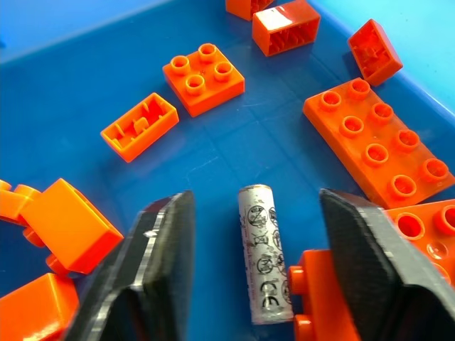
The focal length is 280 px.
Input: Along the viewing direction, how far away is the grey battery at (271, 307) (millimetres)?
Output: 87 millimetres.
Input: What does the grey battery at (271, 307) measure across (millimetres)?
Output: 13 millimetres.
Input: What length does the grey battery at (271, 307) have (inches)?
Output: 1.8 inches.
